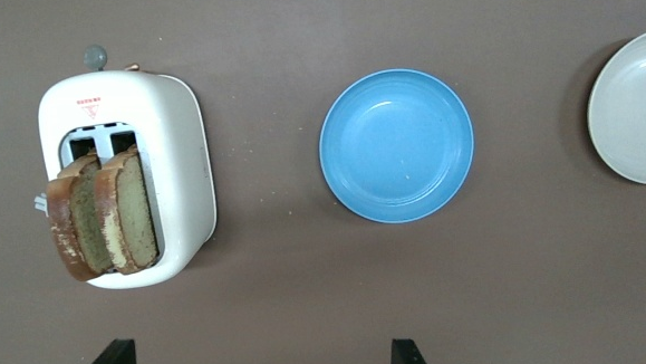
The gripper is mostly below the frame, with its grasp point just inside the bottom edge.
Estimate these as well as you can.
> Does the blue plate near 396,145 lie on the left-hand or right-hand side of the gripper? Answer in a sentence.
The side of the gripper that the blue plate near 396,145 is on is the right.
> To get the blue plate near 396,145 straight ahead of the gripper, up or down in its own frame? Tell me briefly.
It's up.
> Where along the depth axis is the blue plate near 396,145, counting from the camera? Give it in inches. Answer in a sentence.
The camera's distance to the blue plate near 396,145 comes out to 22.6 inches.
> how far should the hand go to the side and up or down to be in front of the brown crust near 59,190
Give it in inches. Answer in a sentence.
Pointing the fingers straight at the brown crust near 59,190 calls for a shift of 7.4 inches left and 1.5 inches up.
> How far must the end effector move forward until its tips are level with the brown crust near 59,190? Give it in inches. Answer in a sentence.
The forward offset of the brown crust near 59,190 from the gripper's fingertips along the approach axis is 8.1 inches.
